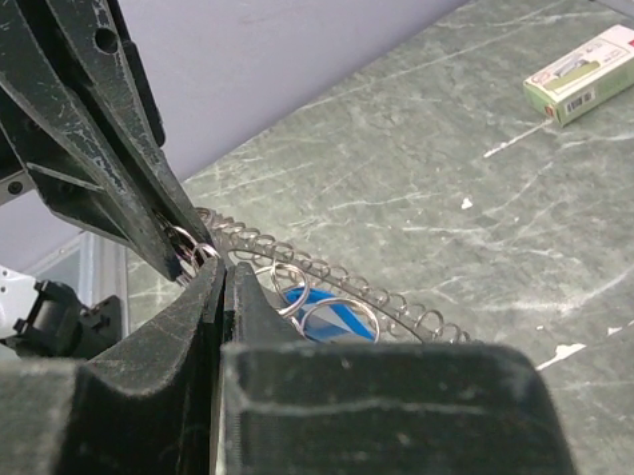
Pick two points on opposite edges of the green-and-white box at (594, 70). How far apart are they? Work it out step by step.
Real size: about 6.2 cm
Endpoints: (580, 46), (610, 97)
Size in pixels = sqrt((610 - 580)^2 + (97 - 46)^2) = 59 px
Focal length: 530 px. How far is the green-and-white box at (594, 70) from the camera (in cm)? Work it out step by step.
Distance = focal length * real size / size in pixels = 530 * 6.2 / 59 = 55.7 cm
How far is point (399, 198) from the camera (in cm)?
59.6
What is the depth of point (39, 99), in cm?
16.9
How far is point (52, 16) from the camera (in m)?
0.17
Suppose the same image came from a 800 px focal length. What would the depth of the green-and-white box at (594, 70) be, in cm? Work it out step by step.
Distance = focal length * real size / size in pixels = 800 * 6.2 / 59 = 84.1 cm
